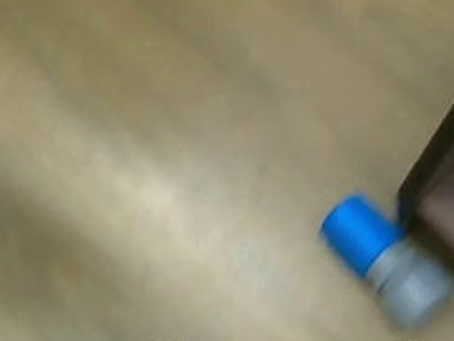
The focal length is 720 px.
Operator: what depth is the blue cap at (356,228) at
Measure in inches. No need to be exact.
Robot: 13 inches.
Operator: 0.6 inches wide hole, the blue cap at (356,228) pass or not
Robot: No.
